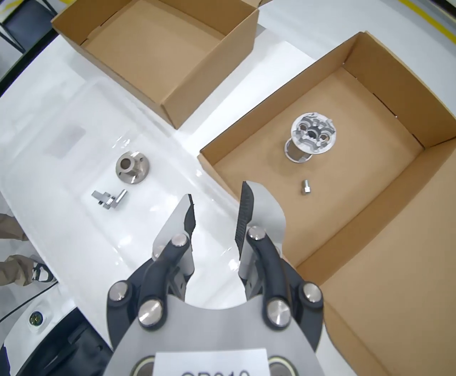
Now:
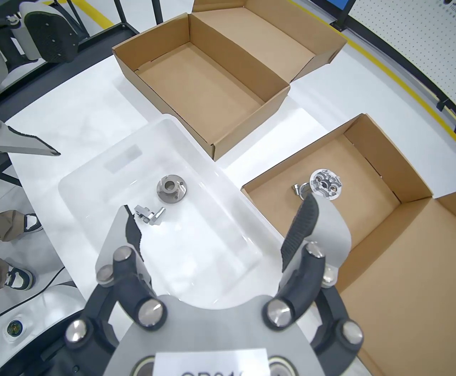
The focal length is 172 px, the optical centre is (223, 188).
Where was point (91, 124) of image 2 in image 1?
[46, 111]
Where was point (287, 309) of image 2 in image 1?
on the gripper
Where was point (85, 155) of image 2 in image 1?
[44, 145]
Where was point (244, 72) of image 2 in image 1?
[203, 11]
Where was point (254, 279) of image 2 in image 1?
[235, 257]
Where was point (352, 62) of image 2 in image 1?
out of view
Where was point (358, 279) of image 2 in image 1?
[361, 252]
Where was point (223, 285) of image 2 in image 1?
[199, 267]
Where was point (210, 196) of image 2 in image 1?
[176, 169]
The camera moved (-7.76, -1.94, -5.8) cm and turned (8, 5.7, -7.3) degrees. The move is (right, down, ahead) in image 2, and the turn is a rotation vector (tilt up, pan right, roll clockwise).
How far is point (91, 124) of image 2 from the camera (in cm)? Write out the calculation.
Match in image 1: (46, 111)
Lens distortion: too large to triangulate
Estimated depth ~ 36.3 cm
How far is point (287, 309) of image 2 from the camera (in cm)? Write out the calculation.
Match in image 1: it moves with the camera, so can't triangulate
Estimated depth ~ 5.7 cm
